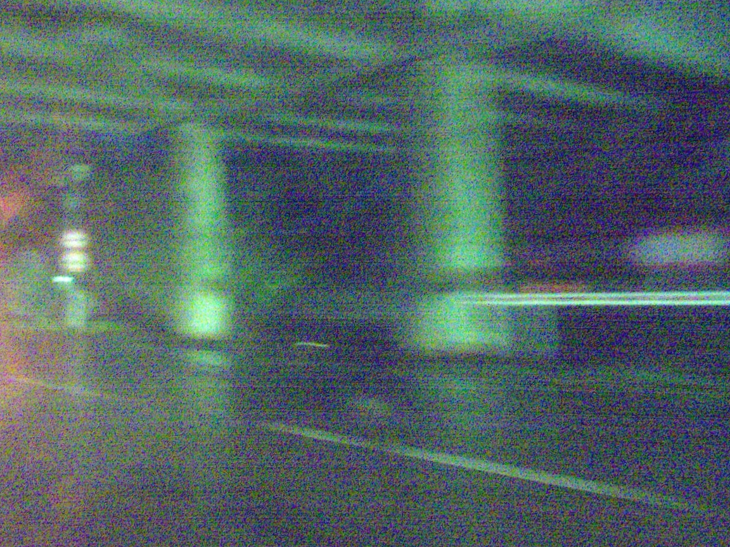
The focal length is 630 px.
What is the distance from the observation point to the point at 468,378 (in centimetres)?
973

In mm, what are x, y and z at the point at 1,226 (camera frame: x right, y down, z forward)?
(-18914, -2383, 30544)

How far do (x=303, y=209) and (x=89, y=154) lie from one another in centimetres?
1514

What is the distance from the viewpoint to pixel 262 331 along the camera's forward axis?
1771 cm

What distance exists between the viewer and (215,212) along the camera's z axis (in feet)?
50.7

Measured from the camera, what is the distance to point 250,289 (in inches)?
859

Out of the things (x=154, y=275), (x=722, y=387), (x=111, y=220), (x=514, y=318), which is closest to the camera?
(x=722, y=387)

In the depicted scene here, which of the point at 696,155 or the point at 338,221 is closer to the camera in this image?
the point at 696,155

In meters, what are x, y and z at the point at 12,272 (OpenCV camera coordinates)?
(-16.65, -0.04, 27.82)

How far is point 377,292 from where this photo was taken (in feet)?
64.1

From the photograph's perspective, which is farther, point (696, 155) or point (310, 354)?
point (696, 155)

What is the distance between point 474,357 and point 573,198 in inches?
420

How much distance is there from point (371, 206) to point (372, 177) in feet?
9.78

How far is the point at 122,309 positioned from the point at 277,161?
10139 mm

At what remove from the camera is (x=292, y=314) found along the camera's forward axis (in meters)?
20.1

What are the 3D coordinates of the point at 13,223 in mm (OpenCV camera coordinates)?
(-20522, -2891, 34407)

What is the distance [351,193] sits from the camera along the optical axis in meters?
27.0

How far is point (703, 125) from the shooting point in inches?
793

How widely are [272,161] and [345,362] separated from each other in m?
17.9

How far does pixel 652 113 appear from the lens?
63.7 feet

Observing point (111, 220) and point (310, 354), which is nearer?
point (310, 354)

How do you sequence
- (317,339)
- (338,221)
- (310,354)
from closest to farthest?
(310,354) < (317,339) < (338,221)

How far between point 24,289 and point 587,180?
71.7 feet
